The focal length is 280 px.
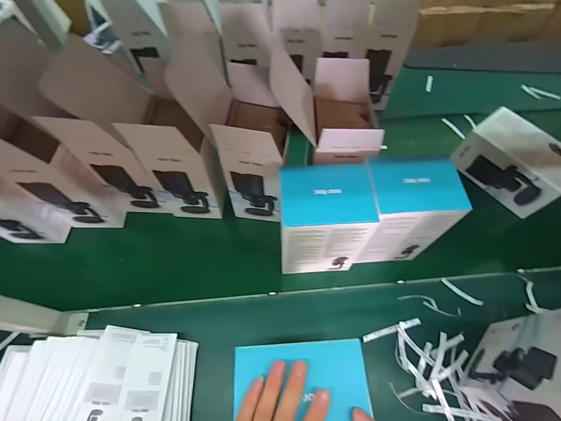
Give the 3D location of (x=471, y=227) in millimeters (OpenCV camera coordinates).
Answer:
(623, 56, 877)

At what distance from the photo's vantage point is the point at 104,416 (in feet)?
1.51

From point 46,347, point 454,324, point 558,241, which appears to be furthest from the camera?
point 558,241

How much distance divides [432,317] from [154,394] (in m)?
0.55

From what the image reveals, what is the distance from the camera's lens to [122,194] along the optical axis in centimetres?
63.9

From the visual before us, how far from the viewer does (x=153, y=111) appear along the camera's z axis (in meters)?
0.53

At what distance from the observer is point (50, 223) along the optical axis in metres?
0.61

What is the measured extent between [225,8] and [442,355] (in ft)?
2.66

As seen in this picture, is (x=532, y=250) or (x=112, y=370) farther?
(x=532, y=250)

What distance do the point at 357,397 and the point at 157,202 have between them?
55.9cm

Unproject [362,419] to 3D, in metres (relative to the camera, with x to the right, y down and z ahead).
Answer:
(0.086, 0.217, 0.276)

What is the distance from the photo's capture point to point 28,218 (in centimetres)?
57.2

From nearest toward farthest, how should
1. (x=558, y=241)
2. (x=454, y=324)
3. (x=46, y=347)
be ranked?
1. (x=46, y=347)
2. (x=454, y=324)
3. (x=558, y=241)

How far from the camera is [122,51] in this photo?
0.71 metres

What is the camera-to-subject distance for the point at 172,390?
477 millimetres

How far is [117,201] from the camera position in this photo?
634 millimetres

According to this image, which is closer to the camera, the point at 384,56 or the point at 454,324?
the point at 454,324

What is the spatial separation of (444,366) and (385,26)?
2.425ft

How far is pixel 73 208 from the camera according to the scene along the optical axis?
1.900 ft

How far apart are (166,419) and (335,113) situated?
0.63 metres

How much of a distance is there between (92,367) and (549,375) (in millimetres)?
692

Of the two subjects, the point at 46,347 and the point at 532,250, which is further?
the point at 532,250

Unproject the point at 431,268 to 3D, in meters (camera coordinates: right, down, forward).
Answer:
(0.561, 0.217, 0.996)
